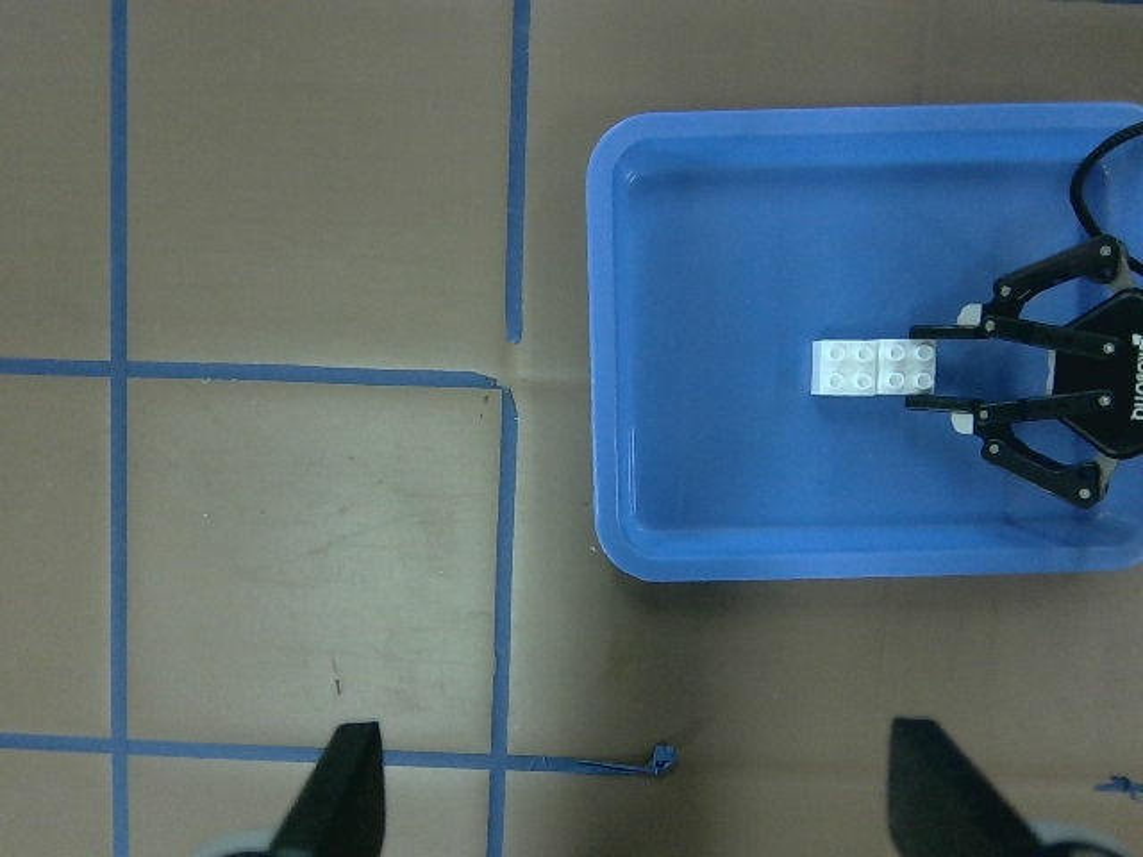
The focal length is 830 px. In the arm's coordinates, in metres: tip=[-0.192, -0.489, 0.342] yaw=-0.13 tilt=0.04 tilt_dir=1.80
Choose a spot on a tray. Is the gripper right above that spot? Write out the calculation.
Tray: pixel (756, 232)
Going straight down, the gripper lands at: (606, 495)
Offset right in the picture ≈ 0.091 m
Offset up in the picture ≈ 0.152 m
Picture right, in the arm's axes = (cos(yaw), sin(yaw)) = (cos(-0.13), sin(-0.13)) = (0.992, -0.130)
Picture up, in the arm's axes = (-sin(yaw), cos(yaw)) = (0.130, 0.992)
Move = offset right × picture right + offset up × picture up = 0.091 × (0.992, -0.130) + 0.152 × (0.130, 0.992) = (0.110, 0.139) m
New position = tip + move = (-0.192, -0.489) + (0.110, 0.139) = (-0.082, -0.350) m
Length of the move = √(0.110² + 0.139²) = 0.177 m
Lined up (within 0.02 m)? 0.177 ≥ 0.02, so no
